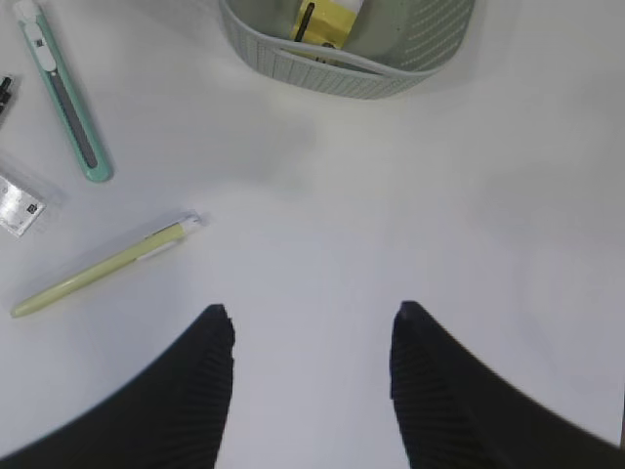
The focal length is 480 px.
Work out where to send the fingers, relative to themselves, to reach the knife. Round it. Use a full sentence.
The three-part move needed to put the fingertips on the knife is 6 inches left, 0 inches up and 9 inches forward.
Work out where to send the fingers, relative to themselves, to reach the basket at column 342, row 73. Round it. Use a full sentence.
The three-part move needed to put the fingertips on the basket is 1 inch right, 1 inch up and 8 inches forward.
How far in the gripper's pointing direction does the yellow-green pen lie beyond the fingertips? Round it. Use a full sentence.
Depth-wise, along the approach, the yellow-green pen lies in front of the fingers by 7 inches.
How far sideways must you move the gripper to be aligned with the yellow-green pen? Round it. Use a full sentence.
The off-center distance of the yellow-green pen from the gripper centerline is 5 inches left.
